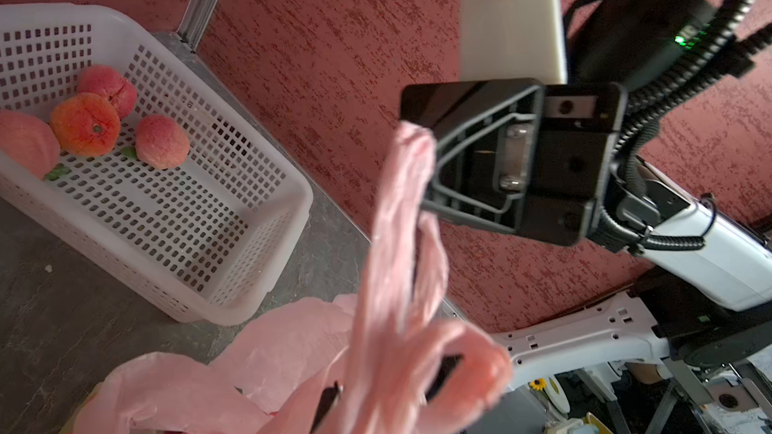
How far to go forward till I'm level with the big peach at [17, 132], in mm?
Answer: Around 232 mm.
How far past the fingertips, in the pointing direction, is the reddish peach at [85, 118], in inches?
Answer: Around 11.8 in.
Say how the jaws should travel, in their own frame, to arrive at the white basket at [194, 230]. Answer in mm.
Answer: Left: 195 mm, down: 124 mm, forward: 320 mm.
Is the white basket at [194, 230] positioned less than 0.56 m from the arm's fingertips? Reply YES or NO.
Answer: YES.
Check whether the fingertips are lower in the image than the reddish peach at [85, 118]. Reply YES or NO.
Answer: YES.
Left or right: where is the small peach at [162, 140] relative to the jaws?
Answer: Left.
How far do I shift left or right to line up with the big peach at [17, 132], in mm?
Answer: Left: 292 mm.
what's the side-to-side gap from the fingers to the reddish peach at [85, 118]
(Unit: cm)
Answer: Left: 27.9 cm.
